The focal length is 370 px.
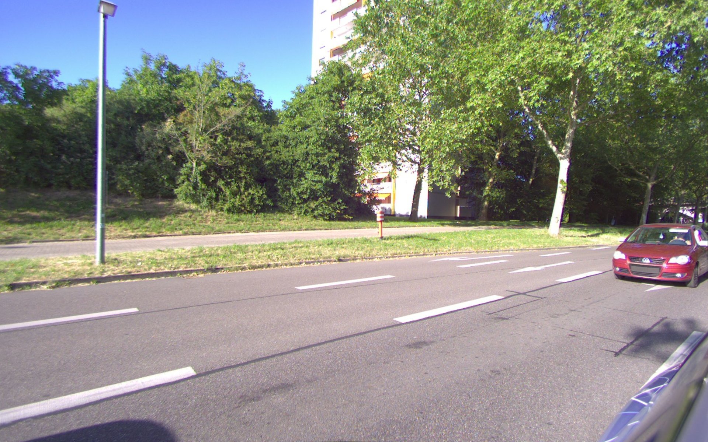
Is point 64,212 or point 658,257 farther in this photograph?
point 64,212

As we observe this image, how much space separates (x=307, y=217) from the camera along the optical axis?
21808 mm

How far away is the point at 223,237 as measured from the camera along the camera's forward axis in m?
15.1

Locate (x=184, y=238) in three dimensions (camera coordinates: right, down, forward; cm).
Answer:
(-646, 84, 1437)

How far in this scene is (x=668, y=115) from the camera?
2092 centimetres

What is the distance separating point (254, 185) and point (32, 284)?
1374 cm

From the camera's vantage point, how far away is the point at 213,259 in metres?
10.2

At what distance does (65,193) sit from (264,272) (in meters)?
13.7

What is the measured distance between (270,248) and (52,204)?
11.5 meters

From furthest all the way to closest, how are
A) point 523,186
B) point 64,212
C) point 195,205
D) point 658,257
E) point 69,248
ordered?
point 523,186
point 195,205
point 64,212
point 69,248
point 658,257

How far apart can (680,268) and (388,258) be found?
7.66 metres

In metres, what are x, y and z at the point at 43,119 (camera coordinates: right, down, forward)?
(-14.55, -4.44, 17.41)

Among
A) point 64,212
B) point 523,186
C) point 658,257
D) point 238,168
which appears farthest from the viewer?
point 523,186

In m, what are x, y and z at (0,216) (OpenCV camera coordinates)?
(-13.98, -0.02, 14.66)

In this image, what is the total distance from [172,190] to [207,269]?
1177cm

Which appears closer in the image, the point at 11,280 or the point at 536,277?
the point at 11,280

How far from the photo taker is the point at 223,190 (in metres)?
20.1

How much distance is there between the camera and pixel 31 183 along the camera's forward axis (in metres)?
17.2

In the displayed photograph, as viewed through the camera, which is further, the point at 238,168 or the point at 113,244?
the point at 238,168

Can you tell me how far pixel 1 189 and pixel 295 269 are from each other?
51.8ft

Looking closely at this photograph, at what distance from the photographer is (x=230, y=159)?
68.8ft

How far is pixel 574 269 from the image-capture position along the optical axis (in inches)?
434

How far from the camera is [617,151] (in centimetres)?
3881
